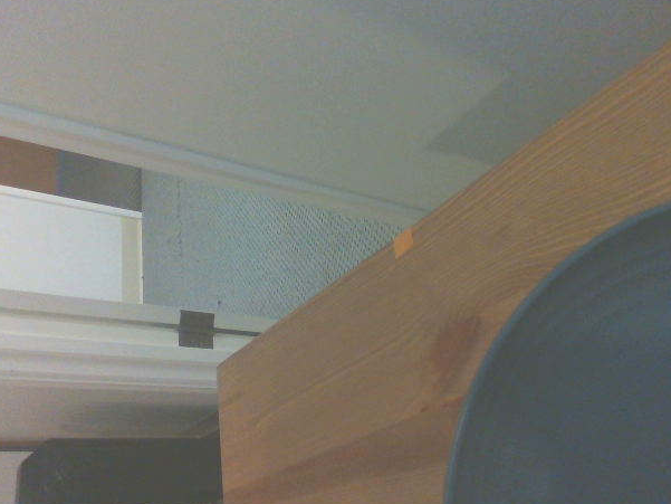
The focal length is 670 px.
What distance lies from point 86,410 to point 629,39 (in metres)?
1.794

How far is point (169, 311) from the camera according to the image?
6.338 ft

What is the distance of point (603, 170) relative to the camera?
1.232 ft

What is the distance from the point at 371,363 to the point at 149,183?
318.4cm

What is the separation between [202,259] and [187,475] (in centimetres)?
100.5

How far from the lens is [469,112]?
873 mm

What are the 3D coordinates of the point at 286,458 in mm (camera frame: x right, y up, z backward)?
(-43, -183, -596)

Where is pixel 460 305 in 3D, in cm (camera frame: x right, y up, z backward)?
(8.3, -3.6, -44.9)

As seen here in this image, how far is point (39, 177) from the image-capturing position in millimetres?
4971

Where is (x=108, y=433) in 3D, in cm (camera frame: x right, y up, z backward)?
(-79.3, -63.5, -236.7)

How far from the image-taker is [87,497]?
184.6 cm

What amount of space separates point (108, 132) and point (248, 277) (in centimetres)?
163.7

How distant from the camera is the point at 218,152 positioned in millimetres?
878

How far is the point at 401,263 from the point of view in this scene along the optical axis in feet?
1.650

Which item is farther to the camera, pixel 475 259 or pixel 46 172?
pixel 46 172

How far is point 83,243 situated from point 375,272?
310.9 centimetres

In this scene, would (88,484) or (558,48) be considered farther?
(88,484)

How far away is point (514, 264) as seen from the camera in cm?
41.7

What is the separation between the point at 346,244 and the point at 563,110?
42.73 inches

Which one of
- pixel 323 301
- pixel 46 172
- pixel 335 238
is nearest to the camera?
pixel 323 301

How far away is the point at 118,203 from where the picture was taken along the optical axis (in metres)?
3.918

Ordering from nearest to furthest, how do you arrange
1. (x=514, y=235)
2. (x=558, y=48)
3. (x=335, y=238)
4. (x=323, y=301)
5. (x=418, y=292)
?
(x=514, y=235) → (x=418, y=292) → (x=323, y=301) → (x=558, y=48) → (x=335, y=238)

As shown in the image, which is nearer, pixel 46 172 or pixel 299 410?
pixel 299 410
